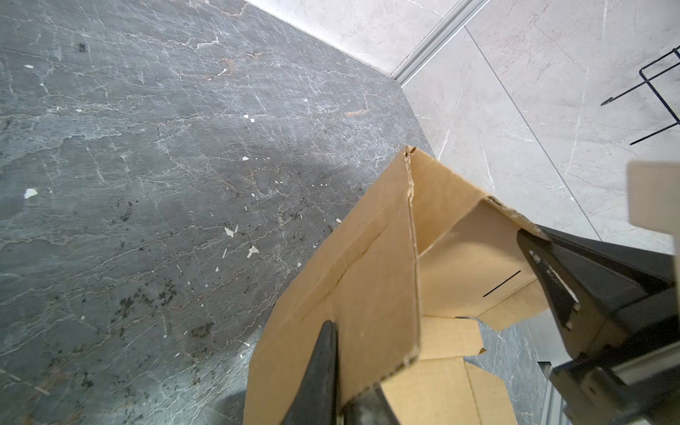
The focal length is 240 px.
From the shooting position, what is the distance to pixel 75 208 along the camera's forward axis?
0.488ft

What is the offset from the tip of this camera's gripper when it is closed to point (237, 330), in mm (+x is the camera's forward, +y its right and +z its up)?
(81, -75, -38)

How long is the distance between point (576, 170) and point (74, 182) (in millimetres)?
699

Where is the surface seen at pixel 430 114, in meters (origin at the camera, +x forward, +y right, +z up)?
(0.645, 0.247, 0.220)

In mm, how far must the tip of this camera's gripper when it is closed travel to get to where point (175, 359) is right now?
122

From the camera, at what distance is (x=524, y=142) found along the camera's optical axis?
51.1cm

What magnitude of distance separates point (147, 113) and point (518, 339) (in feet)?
2.14

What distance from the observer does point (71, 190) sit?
0.15 m

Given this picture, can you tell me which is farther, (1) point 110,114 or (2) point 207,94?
(2) point 207,94

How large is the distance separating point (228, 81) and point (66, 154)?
0.520 feet

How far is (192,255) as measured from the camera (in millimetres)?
177

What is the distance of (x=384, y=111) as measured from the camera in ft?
1.66

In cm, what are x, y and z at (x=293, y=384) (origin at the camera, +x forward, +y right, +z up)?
(9.6, -1.9, -6.9)

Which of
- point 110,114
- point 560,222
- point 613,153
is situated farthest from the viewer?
point 560,222

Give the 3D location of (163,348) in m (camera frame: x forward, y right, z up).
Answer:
(0.147, -0.109, -0.085)

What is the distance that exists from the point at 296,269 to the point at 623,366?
20.4 centimetres

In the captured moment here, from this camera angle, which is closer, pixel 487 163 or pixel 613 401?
pixel 613 401

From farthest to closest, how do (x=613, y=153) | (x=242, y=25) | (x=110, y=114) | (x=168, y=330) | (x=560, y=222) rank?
(x=560, y=222) → (x=613, y=153) → (x=242, y=25) → (x=110, y=114) → (x=168, y=330)

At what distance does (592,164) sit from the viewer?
44.3cm

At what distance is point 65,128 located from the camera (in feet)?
0.53

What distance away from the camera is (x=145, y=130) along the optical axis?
193 millimetres

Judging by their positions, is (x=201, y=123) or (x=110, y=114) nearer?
(x=110, y=114)

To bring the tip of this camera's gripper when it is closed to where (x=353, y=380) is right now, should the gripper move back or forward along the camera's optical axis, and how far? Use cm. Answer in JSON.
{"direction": "back", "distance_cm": 3.1}

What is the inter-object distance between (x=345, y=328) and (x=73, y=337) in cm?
15.4

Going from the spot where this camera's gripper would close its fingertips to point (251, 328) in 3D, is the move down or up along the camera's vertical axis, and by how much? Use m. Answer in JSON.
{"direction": "down", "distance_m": 0.040}

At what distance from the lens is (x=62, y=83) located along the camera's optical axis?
171mm

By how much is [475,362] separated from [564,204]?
353 mm
